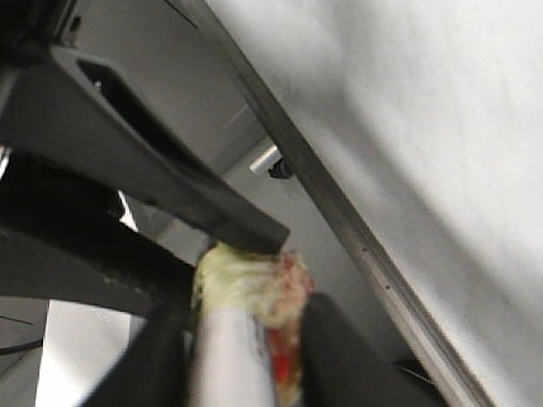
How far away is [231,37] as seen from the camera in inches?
14.00

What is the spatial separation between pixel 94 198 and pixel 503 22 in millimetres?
124

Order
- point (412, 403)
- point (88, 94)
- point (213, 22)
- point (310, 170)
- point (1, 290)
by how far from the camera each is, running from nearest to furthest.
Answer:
1. point (412, 403)
2. point (88, 94)
3. point (1, 290)
4. point (310, 170)
5. point (213, 22)

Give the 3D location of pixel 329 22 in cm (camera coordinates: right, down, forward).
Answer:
(2.3, -7.3, 24.9)

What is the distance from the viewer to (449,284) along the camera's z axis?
22.1cm

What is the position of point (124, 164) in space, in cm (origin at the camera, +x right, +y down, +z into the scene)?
(-3.3, -0.9, 13.8)

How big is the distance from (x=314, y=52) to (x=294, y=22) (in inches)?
0.82

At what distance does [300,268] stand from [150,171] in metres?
0.041

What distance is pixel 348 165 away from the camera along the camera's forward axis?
0.267 meters

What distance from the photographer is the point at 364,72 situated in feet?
0.770

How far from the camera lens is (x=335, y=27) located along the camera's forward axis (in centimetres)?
24.6

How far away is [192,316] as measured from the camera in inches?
5.19

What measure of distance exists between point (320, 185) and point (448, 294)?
0.284ft

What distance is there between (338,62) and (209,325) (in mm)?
163

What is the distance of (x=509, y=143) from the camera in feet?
0.574

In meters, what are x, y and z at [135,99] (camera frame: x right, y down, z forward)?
(-0.035, -0.027, 0.156)

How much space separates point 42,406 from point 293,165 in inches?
15.52

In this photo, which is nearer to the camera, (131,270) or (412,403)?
(412,403)

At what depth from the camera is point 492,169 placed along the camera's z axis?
0.184 meters

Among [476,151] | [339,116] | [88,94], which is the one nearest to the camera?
[88,94]

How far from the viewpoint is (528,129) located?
0.549 ft

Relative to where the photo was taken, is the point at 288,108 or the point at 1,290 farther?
the point at 288,108

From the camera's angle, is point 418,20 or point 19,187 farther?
point 418,20
